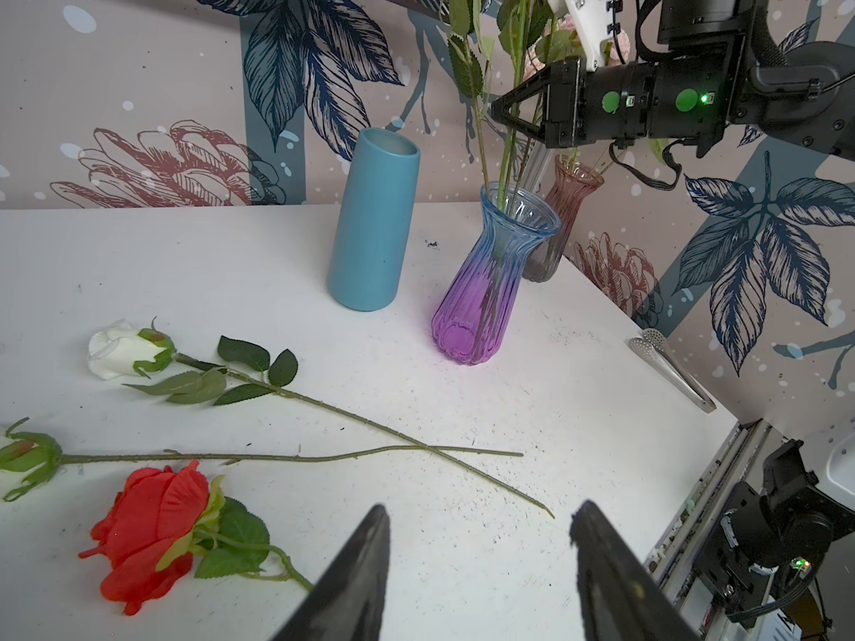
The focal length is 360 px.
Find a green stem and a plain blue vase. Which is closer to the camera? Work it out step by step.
Green stem: pixel (182, 359), depth ≈ 37.4 cm
Plain blue vase: pixel (371, 236), depth ≈ 44.5 cm
Depths: 37.4 < 44.5
Closer to the camera: green stem
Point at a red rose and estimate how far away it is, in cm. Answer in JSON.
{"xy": [157, 510], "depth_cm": 25.3}
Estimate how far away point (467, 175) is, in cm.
87.3
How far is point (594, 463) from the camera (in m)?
0.481
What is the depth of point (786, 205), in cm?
59.9
